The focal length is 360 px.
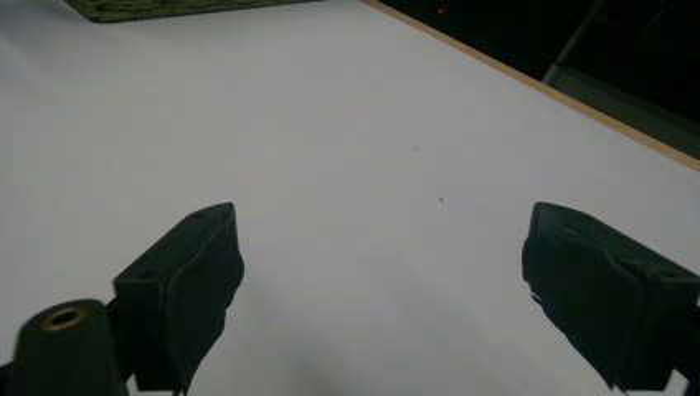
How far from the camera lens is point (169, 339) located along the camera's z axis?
0.200 feet

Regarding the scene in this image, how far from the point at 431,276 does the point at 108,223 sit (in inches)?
6.05

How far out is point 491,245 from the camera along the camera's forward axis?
207mm

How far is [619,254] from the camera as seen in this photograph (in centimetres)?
6.7

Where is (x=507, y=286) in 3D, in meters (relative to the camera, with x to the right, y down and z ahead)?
(0.083, 0.047, 0.188)

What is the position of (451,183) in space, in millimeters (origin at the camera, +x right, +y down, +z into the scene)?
(68, -9, 239)

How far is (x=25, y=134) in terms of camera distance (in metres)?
0.185

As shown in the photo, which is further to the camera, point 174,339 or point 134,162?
point 134,162

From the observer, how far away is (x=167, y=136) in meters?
0.210

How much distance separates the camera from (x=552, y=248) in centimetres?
8.2

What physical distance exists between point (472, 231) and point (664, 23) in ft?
5.116

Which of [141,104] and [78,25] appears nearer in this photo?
[141,104]

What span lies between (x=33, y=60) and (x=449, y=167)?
285 millimetres

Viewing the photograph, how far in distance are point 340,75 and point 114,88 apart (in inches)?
6.77

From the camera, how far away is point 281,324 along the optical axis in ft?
0.479

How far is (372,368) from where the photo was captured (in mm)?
142

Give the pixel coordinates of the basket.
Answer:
(167, 9)

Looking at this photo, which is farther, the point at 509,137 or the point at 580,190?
the point at 509,137
